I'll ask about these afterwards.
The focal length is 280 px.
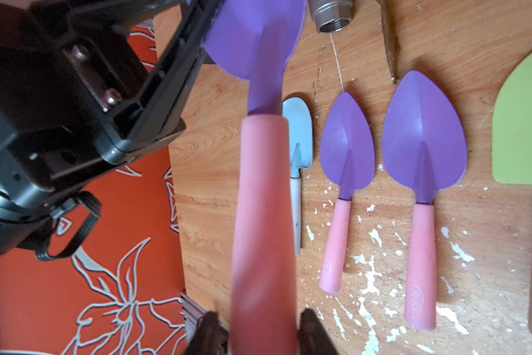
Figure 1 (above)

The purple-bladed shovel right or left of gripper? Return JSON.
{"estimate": "right"}

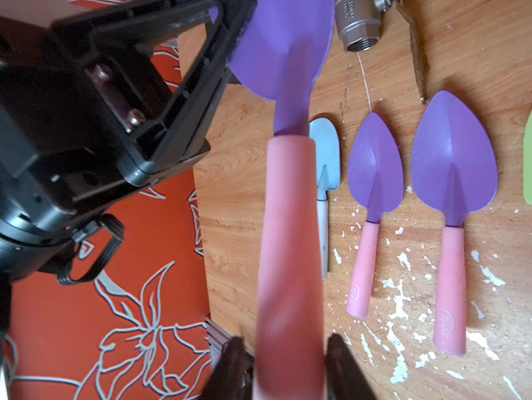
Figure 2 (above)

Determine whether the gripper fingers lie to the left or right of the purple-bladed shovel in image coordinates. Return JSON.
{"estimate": "left"}

